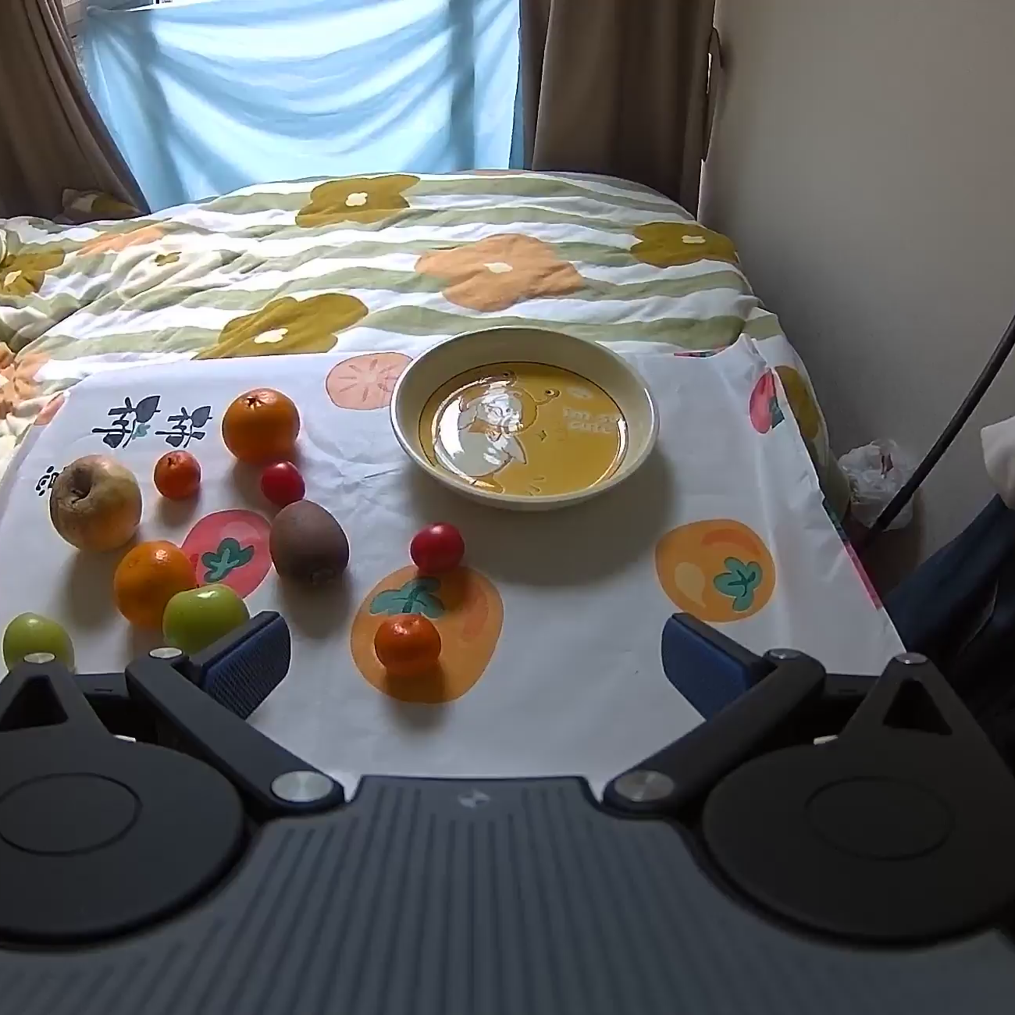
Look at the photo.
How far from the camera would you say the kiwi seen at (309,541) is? About 34.8cm.
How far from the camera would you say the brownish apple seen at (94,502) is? About 34.2cm.
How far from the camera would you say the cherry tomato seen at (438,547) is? About 35.9cm.
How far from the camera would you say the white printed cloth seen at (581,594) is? About 35.8cm.
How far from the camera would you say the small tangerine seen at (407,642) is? About 30.8cm.
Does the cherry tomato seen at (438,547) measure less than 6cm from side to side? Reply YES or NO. YES.
